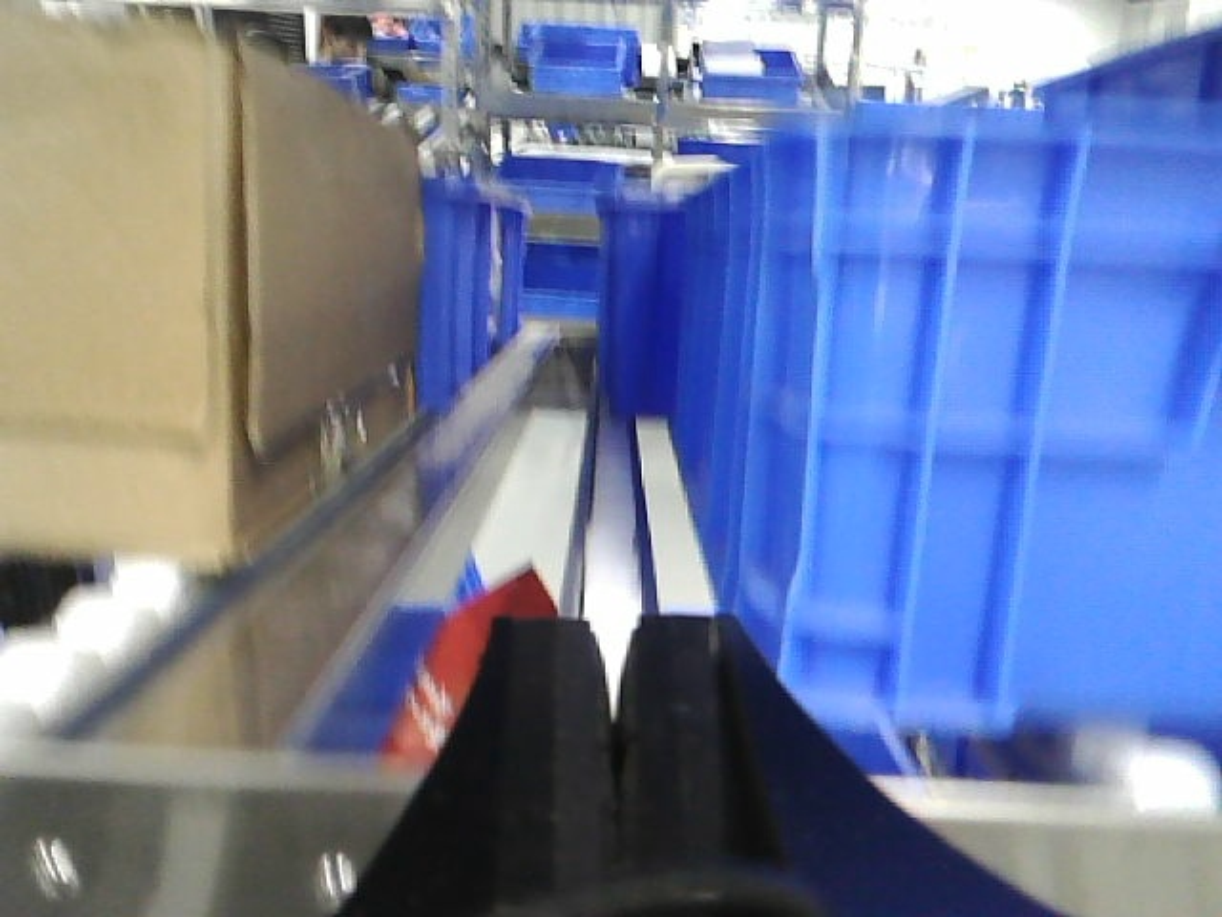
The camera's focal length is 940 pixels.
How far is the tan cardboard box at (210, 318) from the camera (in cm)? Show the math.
Real size ≈ 18.8 cm
Edge pixels: (210, 42), (210, 568)
Size in pixels = 568 - 42 = 526 px
Depth = focal length · real size / size in pixels = 940 · 18.8 / 526 = 33.6 cm
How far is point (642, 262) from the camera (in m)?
0.72
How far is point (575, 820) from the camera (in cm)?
7.4
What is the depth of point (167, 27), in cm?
31.2
